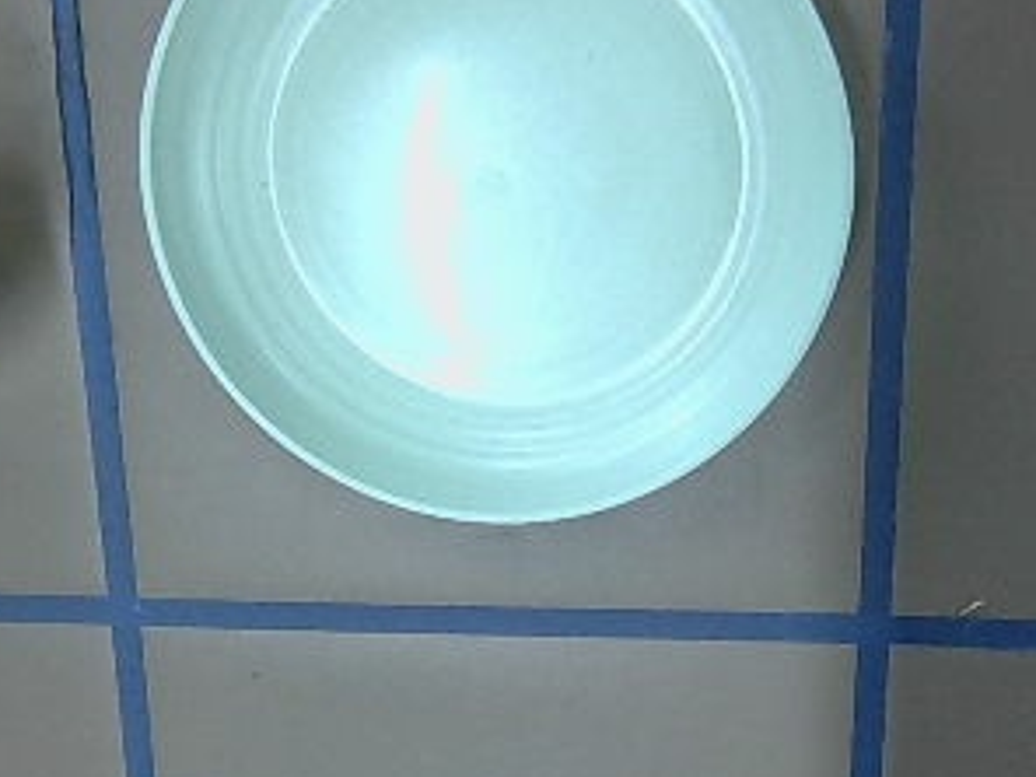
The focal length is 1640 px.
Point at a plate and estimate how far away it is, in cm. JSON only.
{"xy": [502, 152], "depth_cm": 46.7}
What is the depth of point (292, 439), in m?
0.478
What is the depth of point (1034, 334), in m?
0.475
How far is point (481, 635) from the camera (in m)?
0.519
